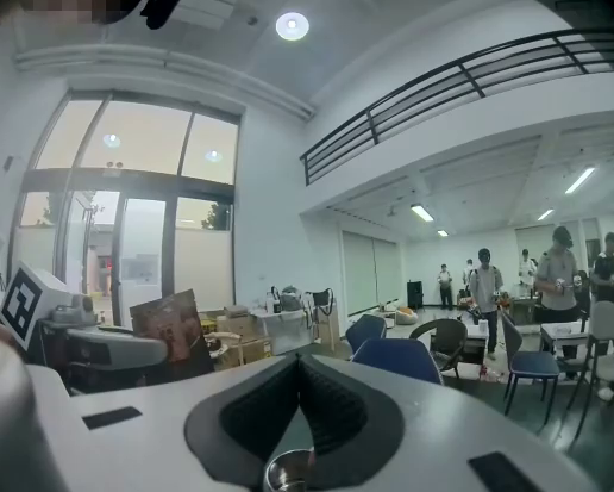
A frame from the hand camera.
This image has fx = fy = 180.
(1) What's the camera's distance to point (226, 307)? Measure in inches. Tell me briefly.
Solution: The distance between the lens and point (226, 307) is 98.1 in.
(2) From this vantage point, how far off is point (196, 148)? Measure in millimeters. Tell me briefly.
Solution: Point (196, 148) appears at a camera distance of 2981 mm.
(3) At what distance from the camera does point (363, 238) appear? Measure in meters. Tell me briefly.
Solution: In this image, the depth of point (363, 238) is roughly 5.814 m.
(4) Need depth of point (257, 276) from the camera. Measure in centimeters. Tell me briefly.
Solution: Looking through the camera, point (257, 276) is about 311.0 cm away.
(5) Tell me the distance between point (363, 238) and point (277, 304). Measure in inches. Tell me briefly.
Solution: The real-world distance between point (363, 238) and point (277, 304) is approximately 166.0 in.
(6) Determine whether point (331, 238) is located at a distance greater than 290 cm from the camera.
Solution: yes
